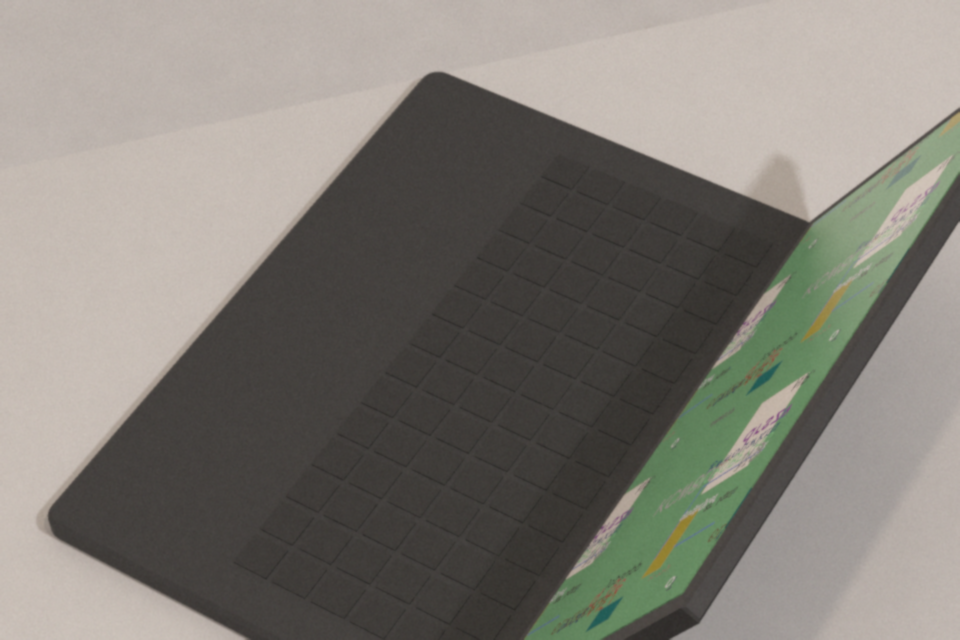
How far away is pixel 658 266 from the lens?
1.103m

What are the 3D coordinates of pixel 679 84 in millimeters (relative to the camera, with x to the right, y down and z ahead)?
(96, -114, 1192)

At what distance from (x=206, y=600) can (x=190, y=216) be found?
222 mm

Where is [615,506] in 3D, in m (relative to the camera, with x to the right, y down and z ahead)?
(0.056, 0.077, 1.014)

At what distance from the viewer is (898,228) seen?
3.084 feet

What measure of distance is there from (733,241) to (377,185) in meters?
0.166

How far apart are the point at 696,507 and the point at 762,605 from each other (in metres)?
0.134

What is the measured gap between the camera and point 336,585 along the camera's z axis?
3.277ft

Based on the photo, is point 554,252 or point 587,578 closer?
point 587,578

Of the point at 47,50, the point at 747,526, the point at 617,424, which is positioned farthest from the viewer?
the point at 47,50

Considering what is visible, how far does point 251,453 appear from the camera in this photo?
1.044m

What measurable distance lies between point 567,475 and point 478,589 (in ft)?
0.218

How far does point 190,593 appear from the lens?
100.1 cm

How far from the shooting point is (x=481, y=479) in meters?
1.030

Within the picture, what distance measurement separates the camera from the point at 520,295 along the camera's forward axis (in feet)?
3.587

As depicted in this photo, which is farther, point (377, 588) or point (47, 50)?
point (47, 50)

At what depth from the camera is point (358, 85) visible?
2.286 metres
